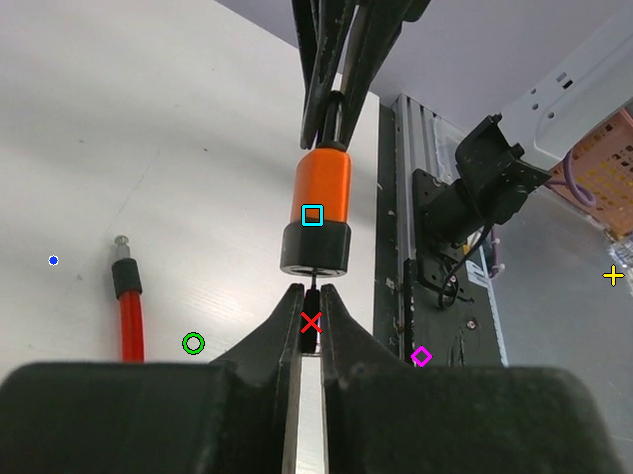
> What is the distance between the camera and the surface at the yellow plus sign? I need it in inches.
27.2
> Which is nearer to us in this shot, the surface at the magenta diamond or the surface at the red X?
surface at the red X
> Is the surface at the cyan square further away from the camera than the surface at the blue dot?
Nope
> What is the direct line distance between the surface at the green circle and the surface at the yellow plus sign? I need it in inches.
29.7
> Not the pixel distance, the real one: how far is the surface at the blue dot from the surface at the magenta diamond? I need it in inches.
12.4
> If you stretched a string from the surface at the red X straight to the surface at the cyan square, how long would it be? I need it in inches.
1.4
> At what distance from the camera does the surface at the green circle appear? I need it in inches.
10.8
